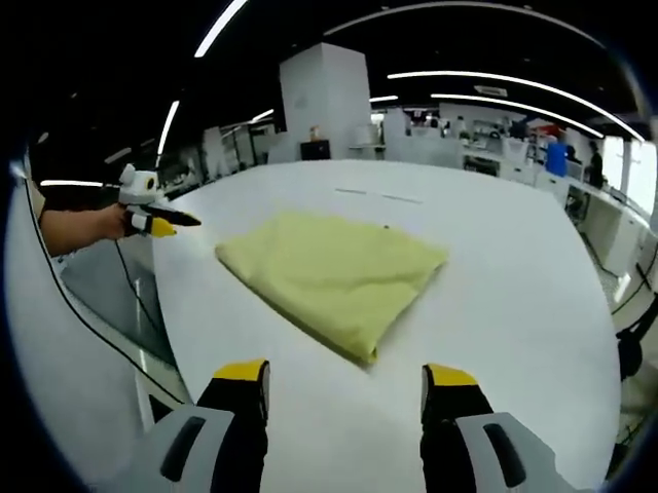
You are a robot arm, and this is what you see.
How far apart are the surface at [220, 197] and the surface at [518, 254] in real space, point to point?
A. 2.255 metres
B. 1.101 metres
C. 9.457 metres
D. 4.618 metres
B
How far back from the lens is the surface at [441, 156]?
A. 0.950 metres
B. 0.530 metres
A
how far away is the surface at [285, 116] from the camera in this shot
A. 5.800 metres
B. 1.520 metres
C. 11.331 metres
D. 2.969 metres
D
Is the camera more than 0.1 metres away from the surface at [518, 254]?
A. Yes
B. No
A
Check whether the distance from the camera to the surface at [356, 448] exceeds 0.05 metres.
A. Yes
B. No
A
